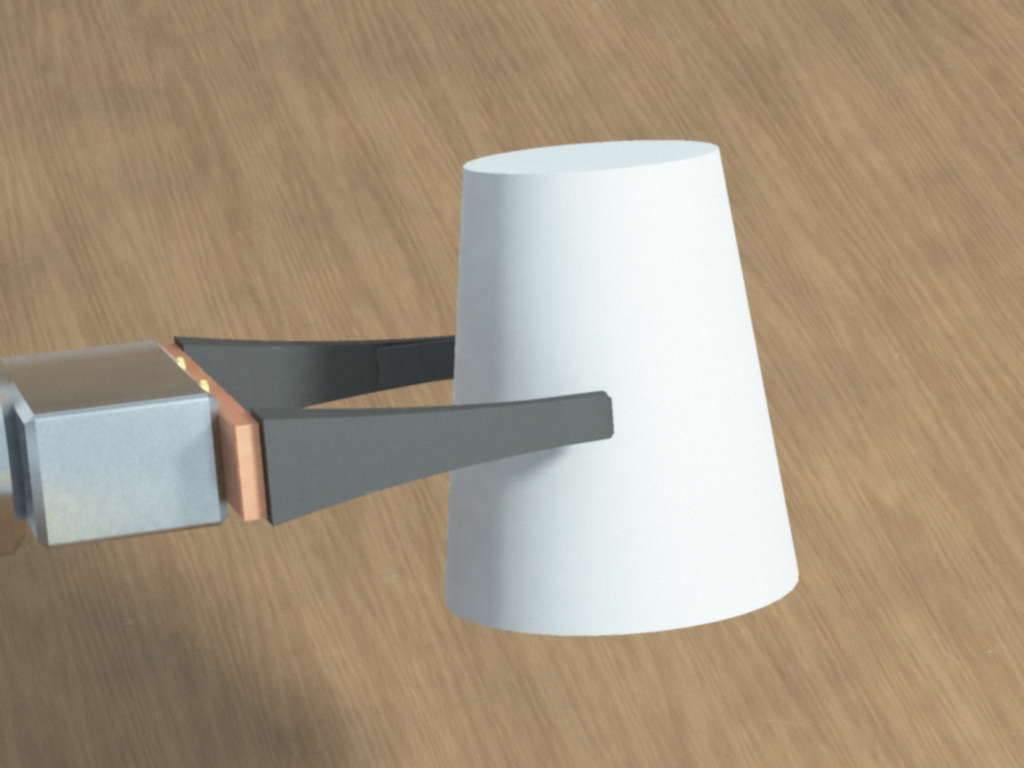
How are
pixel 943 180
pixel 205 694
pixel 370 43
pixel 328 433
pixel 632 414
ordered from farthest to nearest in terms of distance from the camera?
pixel 370 43
pixel 943 180
pixel 205 694
pixel 632 414
pixel 328 433

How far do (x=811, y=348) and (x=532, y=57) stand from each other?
202 millimetres

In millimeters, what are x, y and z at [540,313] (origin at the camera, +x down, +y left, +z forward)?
(-16, -7, 642)

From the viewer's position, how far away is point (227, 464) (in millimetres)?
608

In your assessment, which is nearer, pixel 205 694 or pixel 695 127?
pixel 205 694

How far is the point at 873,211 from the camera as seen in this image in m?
1.04

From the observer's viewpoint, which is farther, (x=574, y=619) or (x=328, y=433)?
(x=574, y=619)

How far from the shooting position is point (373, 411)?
2.000 ft

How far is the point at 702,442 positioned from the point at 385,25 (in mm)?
521

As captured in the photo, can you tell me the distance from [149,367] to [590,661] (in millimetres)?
272

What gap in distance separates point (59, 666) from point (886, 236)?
352mm

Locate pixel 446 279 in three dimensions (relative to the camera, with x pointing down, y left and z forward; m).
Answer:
(-0.038, 0.024, 1.016)

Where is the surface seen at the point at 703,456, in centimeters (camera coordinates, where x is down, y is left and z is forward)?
(1.7, -4.5, 64.7)

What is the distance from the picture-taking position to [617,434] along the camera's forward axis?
0.64 m

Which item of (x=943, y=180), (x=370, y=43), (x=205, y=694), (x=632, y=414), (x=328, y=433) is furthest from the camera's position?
(x=370, y=43)

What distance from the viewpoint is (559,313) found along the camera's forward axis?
64.0cm

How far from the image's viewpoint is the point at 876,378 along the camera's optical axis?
0.97 meters

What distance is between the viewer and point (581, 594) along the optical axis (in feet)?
2.11

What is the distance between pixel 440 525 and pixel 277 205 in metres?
0.18

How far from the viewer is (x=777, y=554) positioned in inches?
26.17

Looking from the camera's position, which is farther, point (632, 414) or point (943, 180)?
point (943, 180)

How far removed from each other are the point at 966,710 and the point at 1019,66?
340 mm

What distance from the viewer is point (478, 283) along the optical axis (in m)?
0.66
